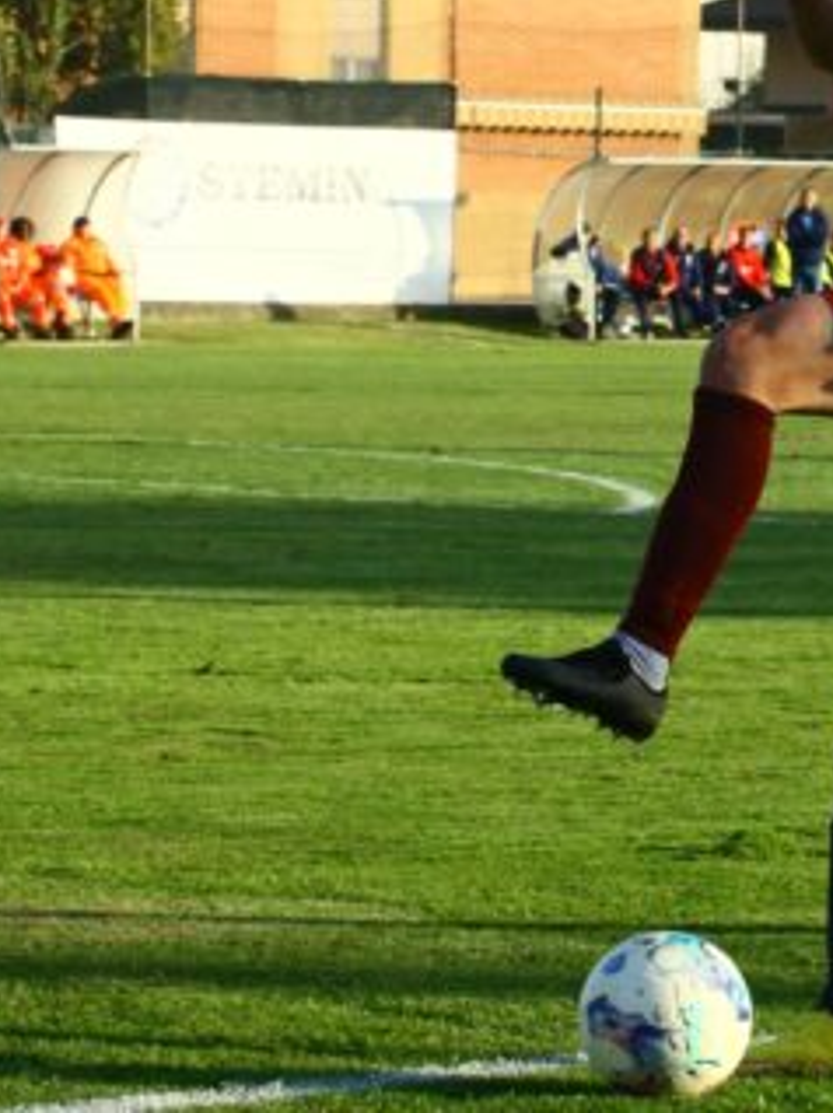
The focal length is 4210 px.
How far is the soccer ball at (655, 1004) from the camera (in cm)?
642.6
